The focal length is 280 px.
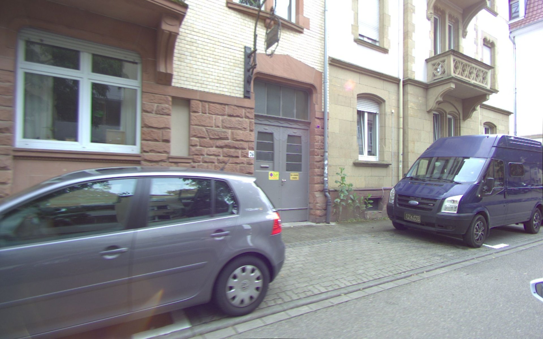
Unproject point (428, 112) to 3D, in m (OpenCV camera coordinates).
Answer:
(5.74, -2.13, 10.33)

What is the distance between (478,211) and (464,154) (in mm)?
1313

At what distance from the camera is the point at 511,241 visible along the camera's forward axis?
6.47m

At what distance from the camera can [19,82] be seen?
4.82m

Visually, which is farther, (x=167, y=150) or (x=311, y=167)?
(x=311, y=167)

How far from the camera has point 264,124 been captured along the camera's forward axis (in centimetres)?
723

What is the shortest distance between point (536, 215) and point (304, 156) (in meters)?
6.85

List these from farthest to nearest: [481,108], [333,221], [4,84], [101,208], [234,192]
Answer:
1. [481,108]
2. [333,221]
3. [4,84]
4. [101,208]
5. [234,192]

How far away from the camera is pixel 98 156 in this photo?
515 cm

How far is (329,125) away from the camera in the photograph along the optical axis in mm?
8050

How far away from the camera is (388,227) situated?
7399 millimetres

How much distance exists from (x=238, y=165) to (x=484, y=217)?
18.6 ft

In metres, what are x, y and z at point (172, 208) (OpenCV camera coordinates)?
(-1.30, 0.46, 3.58)

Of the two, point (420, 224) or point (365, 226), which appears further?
point (365, 226)

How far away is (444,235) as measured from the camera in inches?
270

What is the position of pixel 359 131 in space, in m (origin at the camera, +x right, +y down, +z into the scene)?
(2.82, -1.26, 9.18)

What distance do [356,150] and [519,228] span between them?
5019 mm

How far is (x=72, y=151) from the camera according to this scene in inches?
194

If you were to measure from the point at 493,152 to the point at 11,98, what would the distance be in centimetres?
974

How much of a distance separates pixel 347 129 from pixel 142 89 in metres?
5.69

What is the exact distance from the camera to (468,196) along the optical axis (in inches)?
234

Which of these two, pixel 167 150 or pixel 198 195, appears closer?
pixel 198 195

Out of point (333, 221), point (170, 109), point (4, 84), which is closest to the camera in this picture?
point (4, 84)
